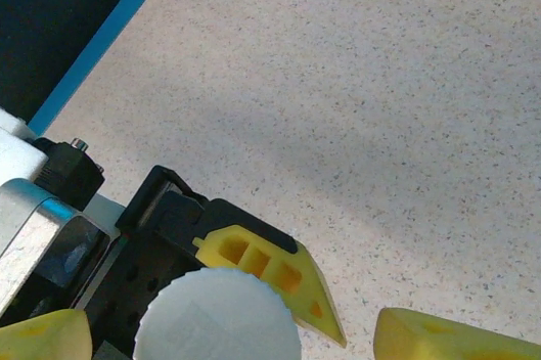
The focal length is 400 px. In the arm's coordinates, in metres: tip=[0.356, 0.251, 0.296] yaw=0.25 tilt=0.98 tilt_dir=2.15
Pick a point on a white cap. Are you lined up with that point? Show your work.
White cap: at (218, 350)
Going straight down, the gripper lands at: (231, 328)
Offset right in the image ≈ -0.002 m
Offset up in the image ≈ -0.005 m
Image right, in the arm's axes = (cos(yaw), sin(yaw)) = (cos(0.25), sin(0.25)) = (0.969, 0.247)
Image up, in the arm's axes = (-sin(yaw), cos(yaw)) = (-0.247, 0.969)
Move = offset right × image right + offset up × image up = -0.002 × (0.969, 0.247) + (-0.005) × (-0.247, 0.969) = (-0.001, -0.005) m
Goal = tip + move = (0.356, 0.251) + (-0.001, -0.005) = (0.355, 0.246) m
Length of the move = √((-0.001)² + (-0.005)²) = 0.005 m
Lined up (within 0.02 m)? 0.005 < 0.02, so yes
